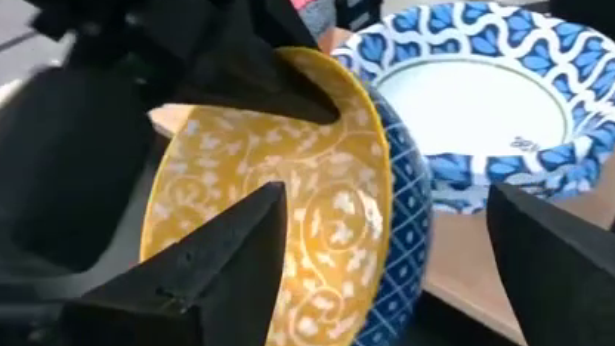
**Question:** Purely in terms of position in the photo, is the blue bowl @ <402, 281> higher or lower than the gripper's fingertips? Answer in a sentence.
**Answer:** In the photo, the blue bowl @ <402, 281> appears lower than the gripper's fingertips.

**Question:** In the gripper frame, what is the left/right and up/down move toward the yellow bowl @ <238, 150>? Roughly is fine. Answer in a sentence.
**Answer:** The sideways and vertical offset from the gripper's axis to the yellow bowl @ <238, 150> is 56 millimetres to the left and 27 millimetres down.

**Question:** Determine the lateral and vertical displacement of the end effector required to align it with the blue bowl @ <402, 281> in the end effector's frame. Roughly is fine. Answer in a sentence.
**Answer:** You'd go 6 millimetres to the right and 35 millimetres down.

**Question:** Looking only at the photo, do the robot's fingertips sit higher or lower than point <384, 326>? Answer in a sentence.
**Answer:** In the photo, the robot's fingertips appear higher than point <384, 326>.

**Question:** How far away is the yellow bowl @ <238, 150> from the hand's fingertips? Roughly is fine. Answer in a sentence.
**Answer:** Distance is 110 millimetres.

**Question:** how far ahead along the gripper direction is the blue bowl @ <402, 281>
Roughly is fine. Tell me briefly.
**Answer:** About 17 millimetres, forward only.

